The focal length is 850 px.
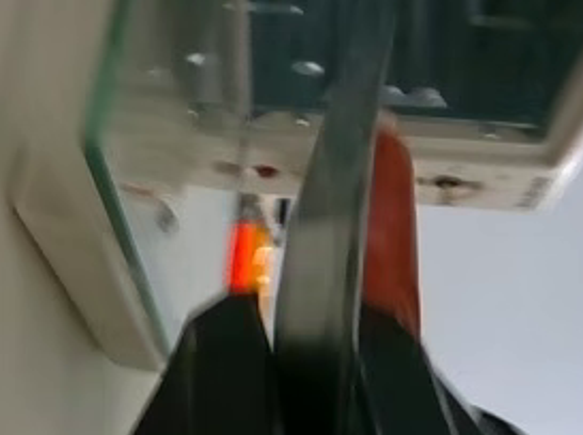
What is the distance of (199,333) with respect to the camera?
7.4cm

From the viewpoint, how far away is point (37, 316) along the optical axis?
203mm

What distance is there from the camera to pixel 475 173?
43.2 cm

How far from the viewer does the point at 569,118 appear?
1.273 ft

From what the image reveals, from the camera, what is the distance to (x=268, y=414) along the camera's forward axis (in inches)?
2.59
